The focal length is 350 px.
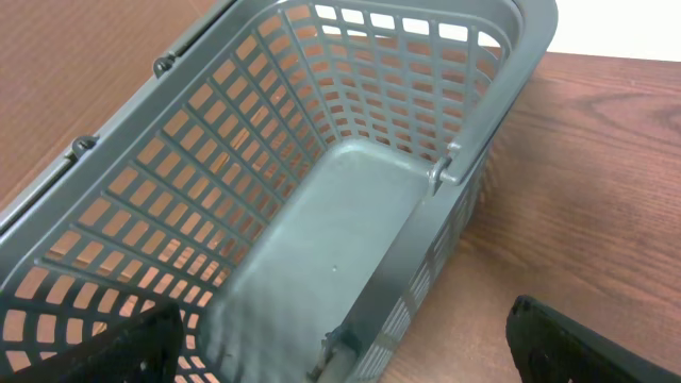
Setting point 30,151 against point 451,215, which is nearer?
point 451,215

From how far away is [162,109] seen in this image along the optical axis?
0.318m

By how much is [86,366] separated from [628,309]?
17.90 inches

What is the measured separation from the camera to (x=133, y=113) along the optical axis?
30.2 cm

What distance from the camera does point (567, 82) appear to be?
50.4 centimetres

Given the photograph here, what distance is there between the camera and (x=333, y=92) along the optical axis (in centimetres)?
44.4

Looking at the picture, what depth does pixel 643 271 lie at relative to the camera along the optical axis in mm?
362

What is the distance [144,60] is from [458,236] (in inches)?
18.20

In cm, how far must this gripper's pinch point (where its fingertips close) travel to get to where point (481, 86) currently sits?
27.0

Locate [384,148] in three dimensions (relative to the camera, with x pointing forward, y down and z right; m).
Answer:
(0.493, -0.063, 0.058)

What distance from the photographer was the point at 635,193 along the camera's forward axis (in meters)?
0.402

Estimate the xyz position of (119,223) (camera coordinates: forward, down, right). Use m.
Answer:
(0.337, 0.031, -0.220)

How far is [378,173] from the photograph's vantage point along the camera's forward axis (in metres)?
0.491

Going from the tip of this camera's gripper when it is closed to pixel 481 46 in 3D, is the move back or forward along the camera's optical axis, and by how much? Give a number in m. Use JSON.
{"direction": "forward", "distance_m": 0.175}

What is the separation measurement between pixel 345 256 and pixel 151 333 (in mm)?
375

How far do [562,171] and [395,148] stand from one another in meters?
0.216

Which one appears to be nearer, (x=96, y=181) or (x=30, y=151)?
(x=96, y=181)

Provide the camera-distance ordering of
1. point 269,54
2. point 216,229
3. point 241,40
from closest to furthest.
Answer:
1. point 241,40
2. point 269,54
3. point 216,229

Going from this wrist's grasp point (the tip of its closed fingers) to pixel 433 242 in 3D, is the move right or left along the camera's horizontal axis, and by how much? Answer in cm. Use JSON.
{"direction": "right", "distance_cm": 4.3}

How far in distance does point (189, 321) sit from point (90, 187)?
0.743 feet

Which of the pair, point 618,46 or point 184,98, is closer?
point 184,98

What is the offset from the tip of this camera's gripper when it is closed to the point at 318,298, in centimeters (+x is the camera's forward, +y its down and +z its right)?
(33.9, 9.9, -3.0)

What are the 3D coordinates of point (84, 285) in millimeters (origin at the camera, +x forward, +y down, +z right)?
(325, 89, -247)

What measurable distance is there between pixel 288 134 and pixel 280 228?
0.445ft

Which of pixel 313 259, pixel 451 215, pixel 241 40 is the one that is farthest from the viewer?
pixel 313 259

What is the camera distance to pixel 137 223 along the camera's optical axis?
349 millimetres

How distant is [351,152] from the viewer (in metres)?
0.521
